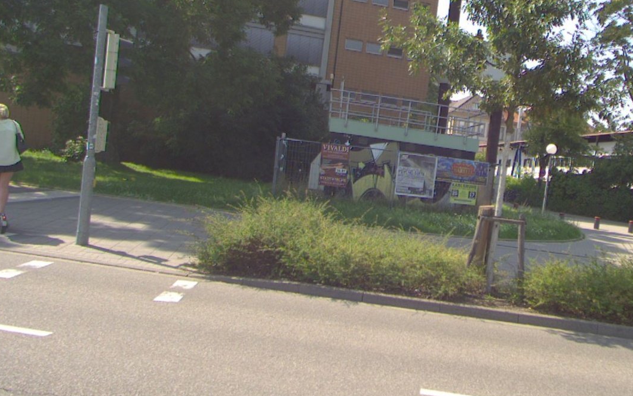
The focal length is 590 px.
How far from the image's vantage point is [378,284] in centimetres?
827

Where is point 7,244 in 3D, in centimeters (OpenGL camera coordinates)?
(-438, -65, -928)

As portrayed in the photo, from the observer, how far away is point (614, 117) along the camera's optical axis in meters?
7.77

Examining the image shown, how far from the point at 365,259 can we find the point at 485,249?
6.30ft

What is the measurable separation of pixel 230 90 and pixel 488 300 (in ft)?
43.9

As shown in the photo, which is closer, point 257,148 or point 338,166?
point 338,166

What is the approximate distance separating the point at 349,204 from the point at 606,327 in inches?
424

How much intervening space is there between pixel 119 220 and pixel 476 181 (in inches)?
396

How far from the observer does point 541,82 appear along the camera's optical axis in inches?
289

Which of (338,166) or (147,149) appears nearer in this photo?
(338,166)

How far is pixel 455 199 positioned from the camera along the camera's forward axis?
17.4 meters

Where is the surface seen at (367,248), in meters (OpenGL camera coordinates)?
(0.71, -0.67, -8.04)

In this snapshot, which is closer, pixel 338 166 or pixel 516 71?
pixel 516 71

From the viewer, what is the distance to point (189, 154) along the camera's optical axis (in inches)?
1110

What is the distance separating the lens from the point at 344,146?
17.4 meters

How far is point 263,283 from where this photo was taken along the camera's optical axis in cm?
791

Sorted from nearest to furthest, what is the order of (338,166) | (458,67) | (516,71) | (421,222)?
(516,71), (458,67), (421,222), (338,166)

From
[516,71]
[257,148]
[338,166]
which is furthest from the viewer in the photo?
[257,148]

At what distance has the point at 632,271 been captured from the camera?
808 centimetres

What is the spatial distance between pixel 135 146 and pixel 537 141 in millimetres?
30276

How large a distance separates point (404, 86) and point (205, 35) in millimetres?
29016

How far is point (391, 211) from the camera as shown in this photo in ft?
53.7

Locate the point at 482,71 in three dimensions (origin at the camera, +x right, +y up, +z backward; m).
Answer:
(2.43, 1.80, -8.41)
